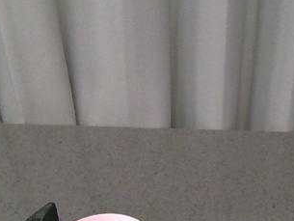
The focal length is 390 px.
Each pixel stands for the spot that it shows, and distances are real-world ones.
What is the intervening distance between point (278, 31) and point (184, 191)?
307 millimetres

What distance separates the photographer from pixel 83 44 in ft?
2.186

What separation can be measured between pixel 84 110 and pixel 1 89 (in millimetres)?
152

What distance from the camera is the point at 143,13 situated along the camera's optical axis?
606 millimetres

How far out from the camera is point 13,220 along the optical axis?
0.517 m

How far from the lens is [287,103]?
2.196ft

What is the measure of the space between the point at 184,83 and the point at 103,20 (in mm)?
180

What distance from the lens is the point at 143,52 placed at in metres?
0.637

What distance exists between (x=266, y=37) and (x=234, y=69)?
77 millimetres

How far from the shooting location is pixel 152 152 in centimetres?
64.3

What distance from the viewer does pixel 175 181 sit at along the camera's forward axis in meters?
0.571

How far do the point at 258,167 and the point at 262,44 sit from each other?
0.711 ft

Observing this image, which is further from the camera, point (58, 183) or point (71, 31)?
point (71, 31)

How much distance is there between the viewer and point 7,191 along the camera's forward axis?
573 millimetres

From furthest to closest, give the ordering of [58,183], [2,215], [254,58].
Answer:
[254,58] → [58,183] → [2,215]

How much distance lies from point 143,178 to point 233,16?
28.9cm

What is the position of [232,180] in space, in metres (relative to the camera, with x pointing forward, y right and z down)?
(0.566, 0.128, 0.104)

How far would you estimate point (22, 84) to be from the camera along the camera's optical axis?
2.263 feet

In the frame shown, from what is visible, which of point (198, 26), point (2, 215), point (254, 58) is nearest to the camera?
point (2, 215)

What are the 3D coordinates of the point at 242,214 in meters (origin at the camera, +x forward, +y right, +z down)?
(0.500, 0.128, 0.139)

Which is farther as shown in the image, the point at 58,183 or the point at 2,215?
the point at 58,183

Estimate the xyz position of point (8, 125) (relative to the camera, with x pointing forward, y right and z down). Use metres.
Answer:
(0.750, -0.262, 0.028)
